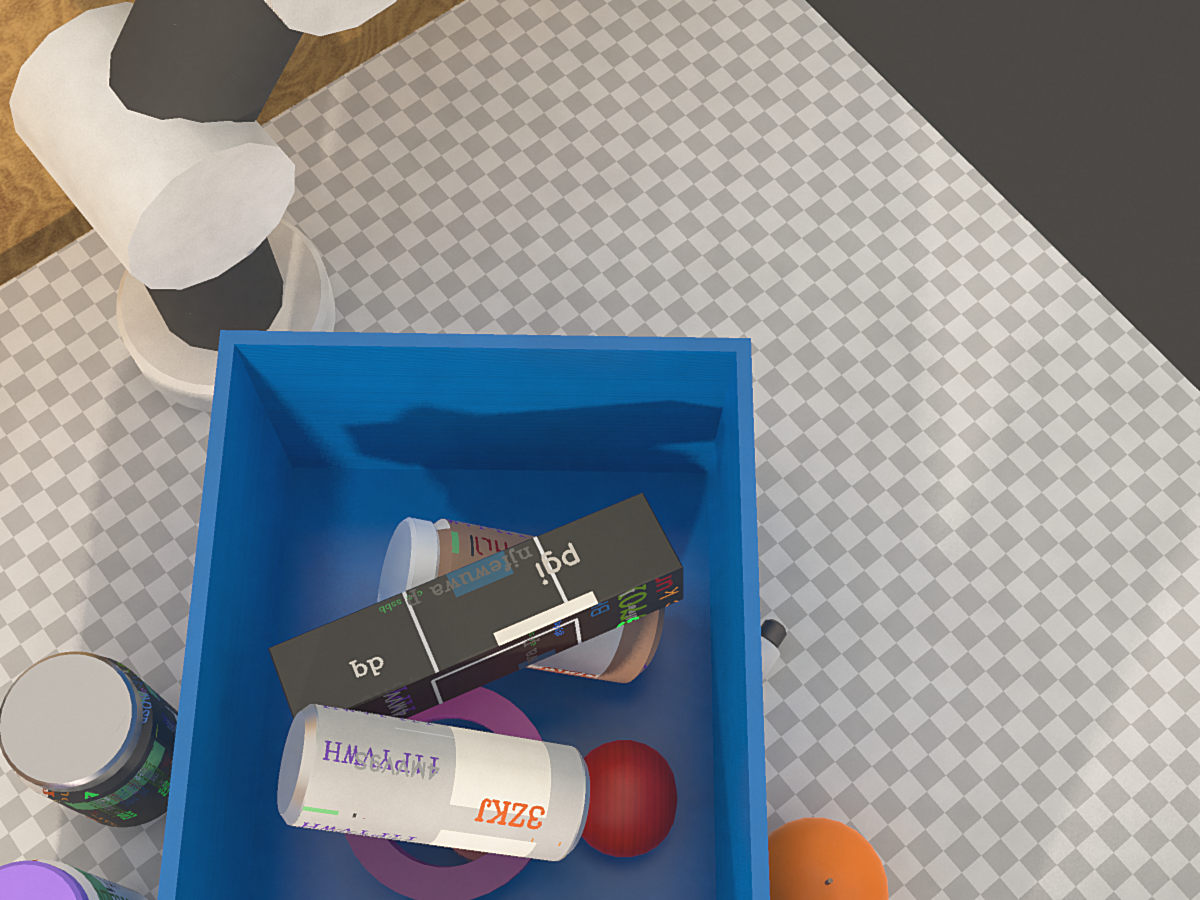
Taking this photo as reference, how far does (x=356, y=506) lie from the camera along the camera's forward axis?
2.906 ft

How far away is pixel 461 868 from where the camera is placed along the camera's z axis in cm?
76.3

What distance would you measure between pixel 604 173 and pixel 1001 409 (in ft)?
0.955

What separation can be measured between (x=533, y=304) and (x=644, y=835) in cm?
33.8

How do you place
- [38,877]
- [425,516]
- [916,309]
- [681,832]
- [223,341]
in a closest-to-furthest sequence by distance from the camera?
[38,877] < [223,341] < [681,832] < [425,516] < [916,309]

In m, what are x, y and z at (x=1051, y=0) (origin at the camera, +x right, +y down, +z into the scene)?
(0.653, -0.650, 2.194)

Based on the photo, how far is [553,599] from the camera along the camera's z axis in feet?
2.366

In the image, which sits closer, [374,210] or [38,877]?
[38,877]

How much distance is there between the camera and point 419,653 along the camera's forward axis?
0.710 metres

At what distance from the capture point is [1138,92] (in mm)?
2138

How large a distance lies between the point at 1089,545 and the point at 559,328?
341 mm

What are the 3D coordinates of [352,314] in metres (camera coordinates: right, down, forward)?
(-0.153, -0.084, 0.935)

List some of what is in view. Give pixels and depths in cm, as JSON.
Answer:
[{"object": "jar", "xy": [90, 738], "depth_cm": 71.8}]

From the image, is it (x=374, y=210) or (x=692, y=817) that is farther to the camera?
(x=374, y=210)

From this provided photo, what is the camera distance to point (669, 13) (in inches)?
40.31

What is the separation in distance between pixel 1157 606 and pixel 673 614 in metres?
0.280

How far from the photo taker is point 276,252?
35.85 inches

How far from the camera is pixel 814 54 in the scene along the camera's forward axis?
1.014 metres
